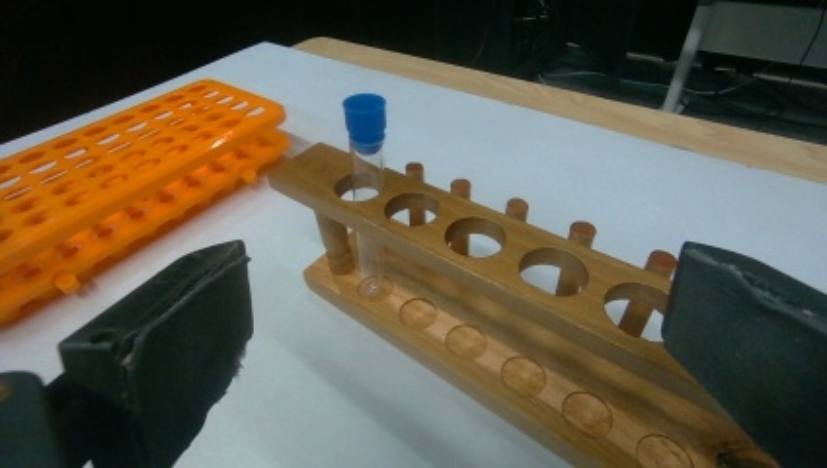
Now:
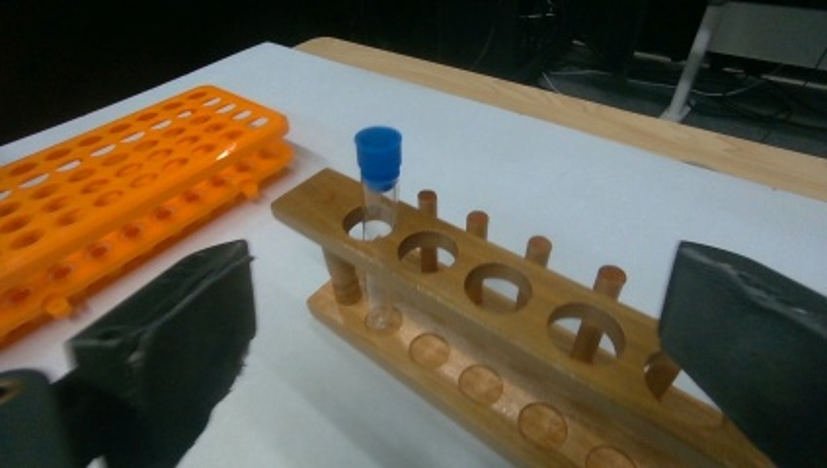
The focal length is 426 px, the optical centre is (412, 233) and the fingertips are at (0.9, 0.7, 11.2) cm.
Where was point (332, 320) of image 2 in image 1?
[327, 290]
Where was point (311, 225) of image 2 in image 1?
[304, 190]
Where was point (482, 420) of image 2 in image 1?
[467, 372]
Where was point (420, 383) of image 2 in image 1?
[410, 342]
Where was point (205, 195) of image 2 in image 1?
[206, 181]
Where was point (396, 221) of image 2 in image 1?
[383, 185]
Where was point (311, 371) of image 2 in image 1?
[308, 337]
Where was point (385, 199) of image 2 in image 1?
[373, 167]
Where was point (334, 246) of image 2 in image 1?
[326, 209]
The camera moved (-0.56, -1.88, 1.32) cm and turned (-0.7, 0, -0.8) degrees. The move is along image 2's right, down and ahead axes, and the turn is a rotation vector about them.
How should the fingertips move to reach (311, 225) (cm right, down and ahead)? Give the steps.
Match in image 1: (304, 190)
Lens distortion: small
With the camera's turn undone = (304, 190) rotated by (0.7, 0, 0.8) degrees = (305, 183)
Shift in y = 183 − 225 = -42 px
Pixels from centre = 183 − 233 = -50 px
Depth = (focal length × move down − pixels from centre × move ahead) ÷ shift = (426 × (-1.88) − (-50) × 1.32) ÷ (-42) = (-800.88 − (-66)) ÷ (-42) = -734.88 ÷ (-42) = 17.5 cm
Right of the camera = (x − centre x) × depth ÷ focal length = (311 − 412) × 17.5 ÷ 426 = -4.1 cm
Down from the camera = (y − centre y) × depth ÷ focal length = (225 − 233) × 17.5 ÷ 426 = -0.3 cm
From the fingertips = (right, down, depth) − fingertips = (-4.1, -0.3, 17.5) − (0.9, 0.7, 11.2) = (-5.0, -1.0, 6.3) cm
Would the fingertips close on that exact spot? no
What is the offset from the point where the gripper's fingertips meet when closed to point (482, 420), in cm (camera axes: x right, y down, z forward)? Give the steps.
Match in image 1: (467, 372)
Lens distortion: small
With the camera's turn undone = (467, 372) rotated by (0.7, 0, 0.8) degrees = (465, 367)
Shift in y = 367 − 420 = -53 px
Pixels from centre = 367 − 233 = 134 px
Depth = (focal length × move down − pixels from centre × move ahead) ÷ shift = (426 × (-1.88) − 134 × 1.32) ÷ (-53) = (-800.88 − 176.88) ÷ (-53) = -977.76 ÷ (-53) = 18.4 cm
Right of the camera = (x − centre x) × depth ÷ focal length = (482 − 412) × 18.4 ÷ 426 = 3.0 cm
Down from the camera = (y − centre y) × depth ÷ focal length = (420 − 233) × 18.4 ÷ 426 = 8.1 cm
From the fingertips = (right, down, depth) − fingertips = (3.0, 8.1, 18.4) − (0.9, 0.7, 11.2) = (2.1, 7.4, 7.2) cm
Would the fingertips close on that exact spot? no
